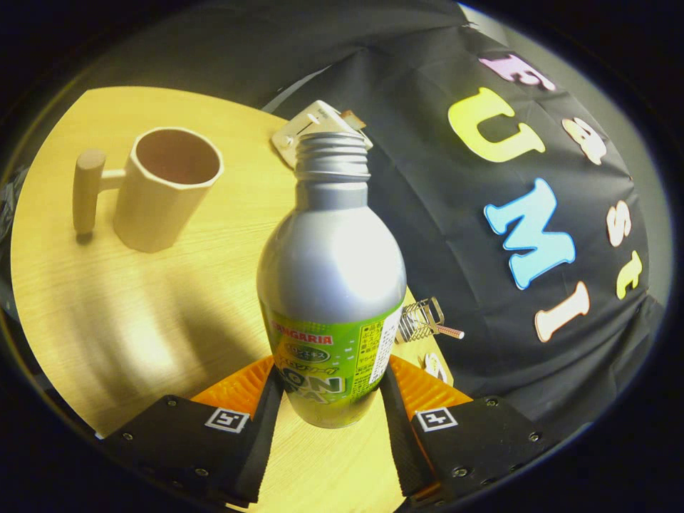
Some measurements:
the silver metal bottle at column 331, row 271 depth (from camera): 7 cm.
closest to lens, the pale square coaster at column 305, row 129 or the beige cup at column 166, row 188: The beige cup.
farther from lens, the wooden table at column 155, row 320 or pixel column 324, row 355: The wooden table at column 155, row 320.
distance camera to pixel column 256, row 220: 34 cm.
range to pixel column 160, row 209: 15 cm.
pixel column 214, row 232 depth estimate: 27 cm.
pixel column 474, row 147 distance to camera: 61 cm.
